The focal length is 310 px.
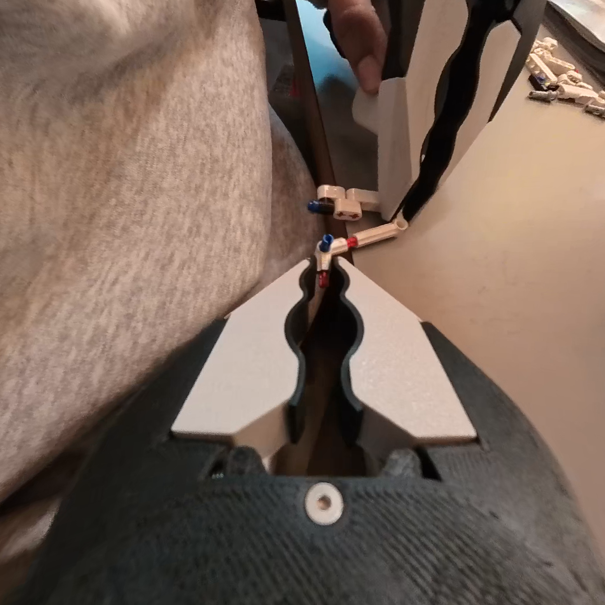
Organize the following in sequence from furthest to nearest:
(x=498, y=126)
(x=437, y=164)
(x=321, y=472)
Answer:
(x=498, y=126) > (x=437, y=164) > (x=321, y=472)

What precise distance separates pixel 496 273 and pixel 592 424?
84 millimetres

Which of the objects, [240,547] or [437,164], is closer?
[240,547]

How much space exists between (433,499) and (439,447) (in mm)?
13

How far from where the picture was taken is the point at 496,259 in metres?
0.171

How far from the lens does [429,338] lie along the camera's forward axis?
8.6 centimetres

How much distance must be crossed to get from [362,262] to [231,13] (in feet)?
0.467

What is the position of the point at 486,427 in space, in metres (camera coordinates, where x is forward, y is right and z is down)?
(0.064, 0.039, 0.026)

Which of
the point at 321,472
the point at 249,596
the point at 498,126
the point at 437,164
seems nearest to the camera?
the point at 249,596

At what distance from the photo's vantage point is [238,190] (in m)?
0.134

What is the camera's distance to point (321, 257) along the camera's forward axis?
14.7 cm

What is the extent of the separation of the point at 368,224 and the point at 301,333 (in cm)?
8.7

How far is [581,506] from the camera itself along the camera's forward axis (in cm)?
12.8

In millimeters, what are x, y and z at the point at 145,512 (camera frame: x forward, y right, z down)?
(53, -24, 32)

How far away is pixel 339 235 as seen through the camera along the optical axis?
6.47 inches

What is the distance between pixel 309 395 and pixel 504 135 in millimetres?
235

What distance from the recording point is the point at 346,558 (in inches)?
1.80

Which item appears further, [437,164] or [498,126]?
[498,126]

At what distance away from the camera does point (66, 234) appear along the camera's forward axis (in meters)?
0.099

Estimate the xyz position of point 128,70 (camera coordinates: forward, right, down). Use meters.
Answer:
(0.108, -0.059, -0.080)

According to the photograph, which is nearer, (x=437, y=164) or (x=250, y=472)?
(x=250, y=472)

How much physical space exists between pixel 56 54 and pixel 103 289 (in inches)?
2.48

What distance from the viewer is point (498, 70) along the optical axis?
0.138 meters
